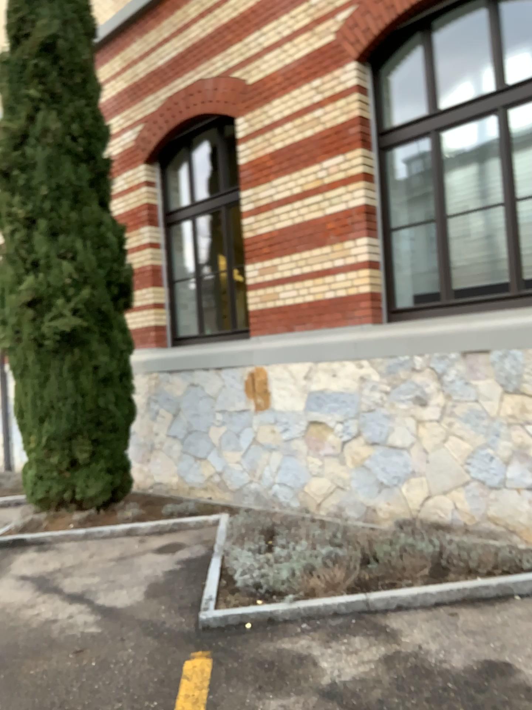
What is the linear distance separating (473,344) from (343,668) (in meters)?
2.56

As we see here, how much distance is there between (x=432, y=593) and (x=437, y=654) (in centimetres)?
63

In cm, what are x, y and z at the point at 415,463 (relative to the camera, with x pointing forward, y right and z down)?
(487, 123, 94)

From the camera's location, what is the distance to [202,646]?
129 inches

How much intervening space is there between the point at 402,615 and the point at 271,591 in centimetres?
79

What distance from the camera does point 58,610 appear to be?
400cm

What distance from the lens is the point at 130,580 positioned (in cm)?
445

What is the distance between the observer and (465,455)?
457 cm

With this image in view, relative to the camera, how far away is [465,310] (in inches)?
197

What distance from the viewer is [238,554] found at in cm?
414

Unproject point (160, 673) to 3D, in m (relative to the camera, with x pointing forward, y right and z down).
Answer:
(3.03, -0.53, 1.66)

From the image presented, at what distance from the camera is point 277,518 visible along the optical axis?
15.4 ft

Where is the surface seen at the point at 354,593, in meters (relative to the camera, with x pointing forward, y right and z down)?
(3.66, 0.55, 1.51)

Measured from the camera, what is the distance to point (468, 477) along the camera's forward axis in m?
4.56

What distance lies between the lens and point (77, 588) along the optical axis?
4395 mm
